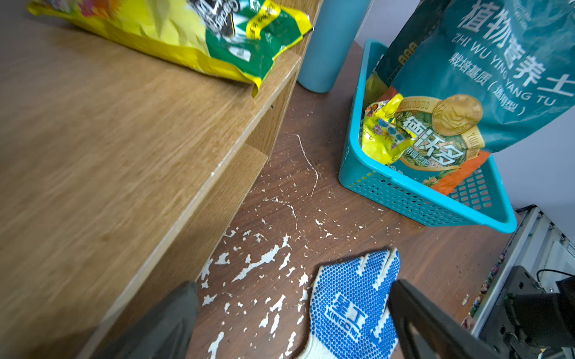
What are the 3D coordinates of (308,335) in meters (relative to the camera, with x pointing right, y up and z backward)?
(0.022, -0.174, -0.236)

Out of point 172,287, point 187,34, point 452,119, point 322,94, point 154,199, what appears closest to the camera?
point 154,199

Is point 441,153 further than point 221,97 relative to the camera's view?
Yes

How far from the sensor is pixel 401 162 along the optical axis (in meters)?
0.33

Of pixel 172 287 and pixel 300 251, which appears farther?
pixel 300 251

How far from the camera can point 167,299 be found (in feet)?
0.26

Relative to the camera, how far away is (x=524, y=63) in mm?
243

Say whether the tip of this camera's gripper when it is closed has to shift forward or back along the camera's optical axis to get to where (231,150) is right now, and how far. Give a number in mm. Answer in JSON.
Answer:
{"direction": "forward", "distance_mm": 25}

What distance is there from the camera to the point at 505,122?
0.26 meters

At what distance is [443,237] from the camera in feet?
1.22

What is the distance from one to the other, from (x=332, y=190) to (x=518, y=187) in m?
0.57

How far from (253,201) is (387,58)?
352mm

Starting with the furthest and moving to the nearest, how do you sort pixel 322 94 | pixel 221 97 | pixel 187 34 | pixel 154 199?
pixel 322 94, pixel 221 97, pixel 187 34, pixel 154 199

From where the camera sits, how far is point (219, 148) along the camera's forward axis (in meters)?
0.12

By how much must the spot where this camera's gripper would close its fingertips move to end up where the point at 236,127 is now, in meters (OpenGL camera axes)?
(-0.034, 0.080, -0.033)

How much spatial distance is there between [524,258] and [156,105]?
2.127 feet

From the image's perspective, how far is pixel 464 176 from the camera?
312 millimetres

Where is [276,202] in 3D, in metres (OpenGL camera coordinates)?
(-0.020, -0.036, -0.303)

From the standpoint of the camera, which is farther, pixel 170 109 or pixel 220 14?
pixel 220 14

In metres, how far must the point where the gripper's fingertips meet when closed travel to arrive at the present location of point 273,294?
0.17

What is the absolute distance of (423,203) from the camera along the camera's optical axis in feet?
0.99

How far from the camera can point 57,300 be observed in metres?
0.07

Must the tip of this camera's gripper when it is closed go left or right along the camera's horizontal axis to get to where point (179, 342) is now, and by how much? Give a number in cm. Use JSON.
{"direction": "left", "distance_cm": 4.5}

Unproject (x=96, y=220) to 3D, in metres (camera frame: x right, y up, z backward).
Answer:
(-0.080, -0.017, -0.084)

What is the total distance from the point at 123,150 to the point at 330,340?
0.872 feet

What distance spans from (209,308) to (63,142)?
195mm

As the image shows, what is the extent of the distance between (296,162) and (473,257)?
36.4cm
